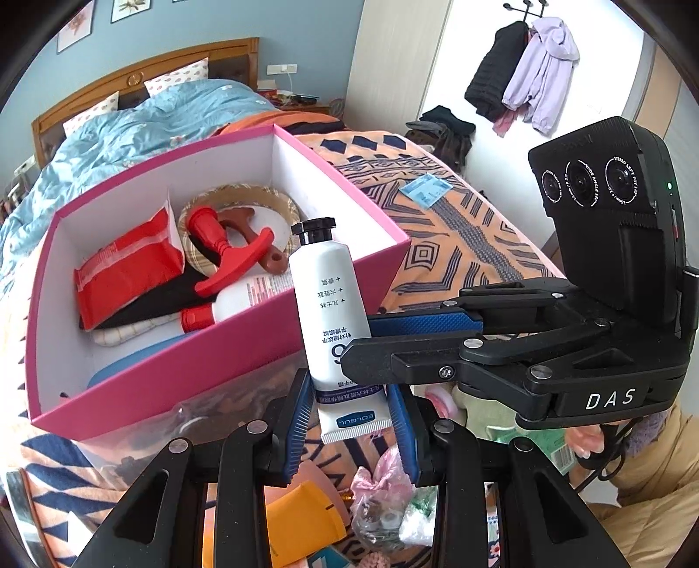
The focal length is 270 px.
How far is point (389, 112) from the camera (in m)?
1.625
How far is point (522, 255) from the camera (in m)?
0.380
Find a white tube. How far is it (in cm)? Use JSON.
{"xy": [328, 298], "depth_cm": 10.0}
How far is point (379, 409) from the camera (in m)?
0.105
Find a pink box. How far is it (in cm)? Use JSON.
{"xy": [265, 324], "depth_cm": 14.6}
